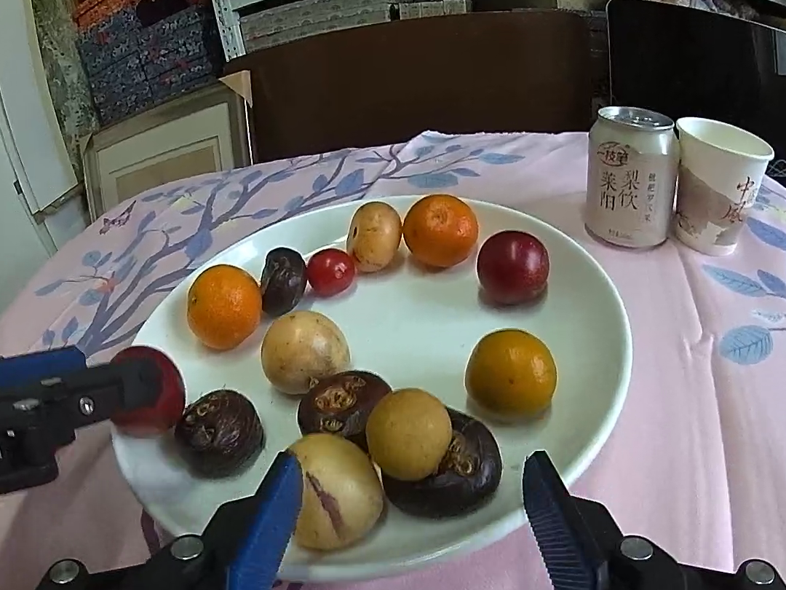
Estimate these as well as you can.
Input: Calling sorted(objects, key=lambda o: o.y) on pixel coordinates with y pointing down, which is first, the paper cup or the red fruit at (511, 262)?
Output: the paper cup
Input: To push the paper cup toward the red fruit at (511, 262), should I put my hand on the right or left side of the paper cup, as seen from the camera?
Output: right
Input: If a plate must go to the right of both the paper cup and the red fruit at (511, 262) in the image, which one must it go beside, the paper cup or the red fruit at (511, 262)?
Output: the paper cup
